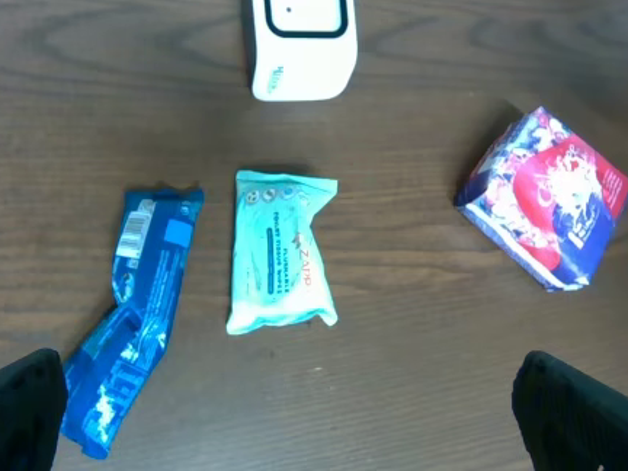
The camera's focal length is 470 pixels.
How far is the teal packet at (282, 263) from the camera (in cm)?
37.5
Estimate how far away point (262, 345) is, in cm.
36.4
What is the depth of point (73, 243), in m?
0.35
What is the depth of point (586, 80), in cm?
54.5
